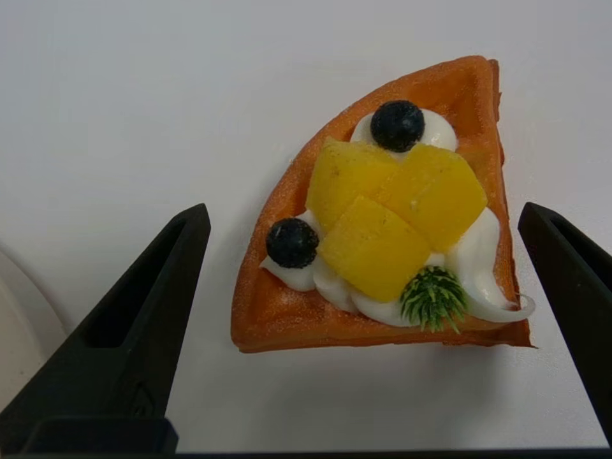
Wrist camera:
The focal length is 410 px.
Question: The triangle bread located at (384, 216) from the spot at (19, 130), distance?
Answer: About 16.8 centimeters

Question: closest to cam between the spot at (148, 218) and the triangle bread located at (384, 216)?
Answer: The triangle bread located at (384, 216)

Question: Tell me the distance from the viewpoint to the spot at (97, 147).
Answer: About 17.3 centimeters

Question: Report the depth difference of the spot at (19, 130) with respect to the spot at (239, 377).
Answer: About 3.4 centimeters

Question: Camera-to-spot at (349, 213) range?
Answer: About 9.4 centimeters

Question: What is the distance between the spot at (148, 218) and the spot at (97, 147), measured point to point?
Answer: About 3.8 centimeters

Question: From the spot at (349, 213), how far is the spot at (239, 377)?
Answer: About 8.4 centimeters

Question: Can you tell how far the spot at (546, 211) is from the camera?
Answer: About 10.8 centimeters

